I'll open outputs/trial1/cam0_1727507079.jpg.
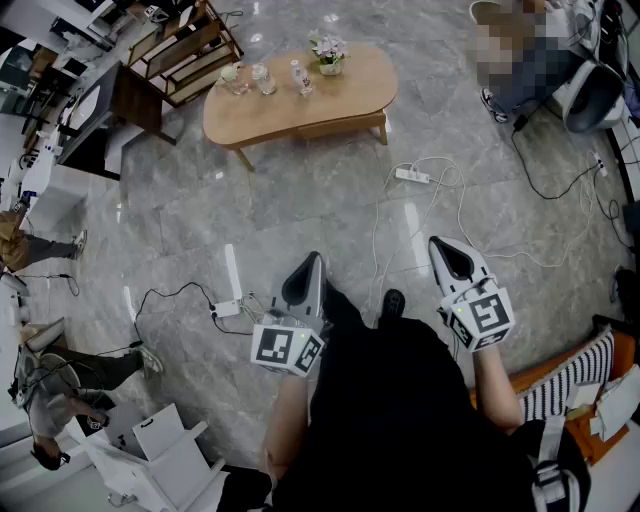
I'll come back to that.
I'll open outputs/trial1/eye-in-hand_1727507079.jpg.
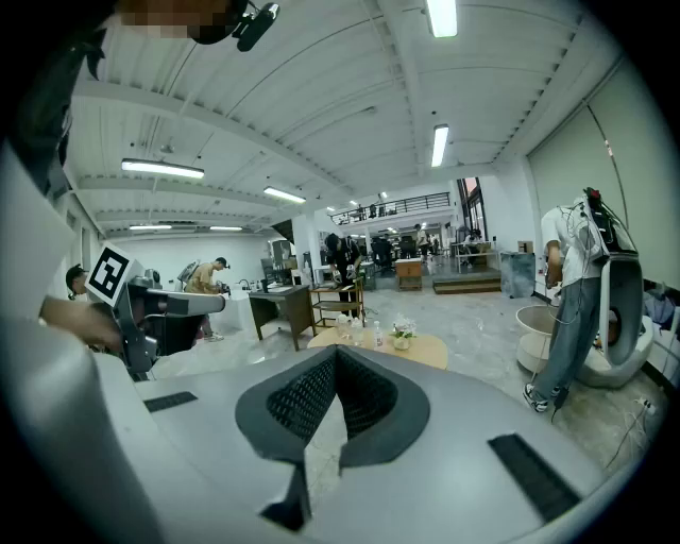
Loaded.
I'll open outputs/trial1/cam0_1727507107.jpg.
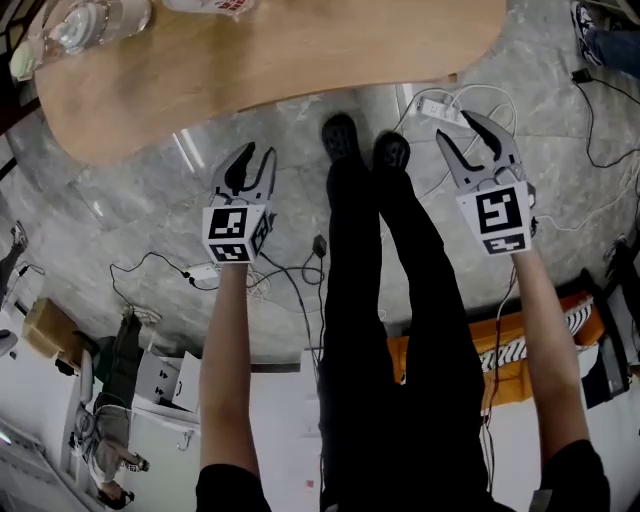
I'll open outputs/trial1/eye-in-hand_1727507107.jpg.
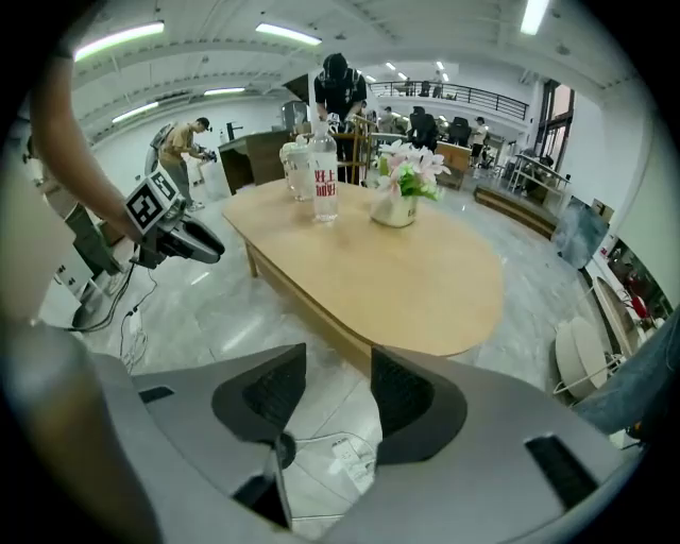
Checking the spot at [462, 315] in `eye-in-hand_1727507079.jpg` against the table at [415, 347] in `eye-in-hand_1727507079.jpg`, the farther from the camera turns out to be the spot at [462, 315] in `eye-in-hand_1727507079.jpg`.
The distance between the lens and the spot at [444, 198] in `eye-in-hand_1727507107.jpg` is 6 ft.
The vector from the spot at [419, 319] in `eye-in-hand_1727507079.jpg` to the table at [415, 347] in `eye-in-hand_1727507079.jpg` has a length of 5 ft.
